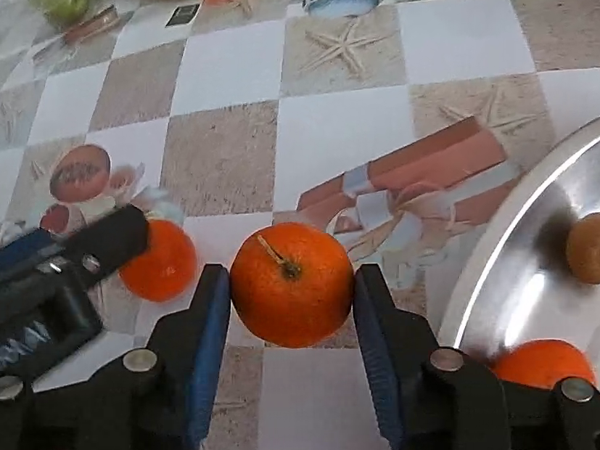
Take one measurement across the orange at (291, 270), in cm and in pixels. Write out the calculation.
True size ≈ 3.6 cm
Edges: (291, 223), (291, 347)
Size in the image = 347 - 223 = 124 px
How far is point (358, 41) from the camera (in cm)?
23.4
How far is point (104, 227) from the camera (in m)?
0.137
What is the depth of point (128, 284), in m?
0.181
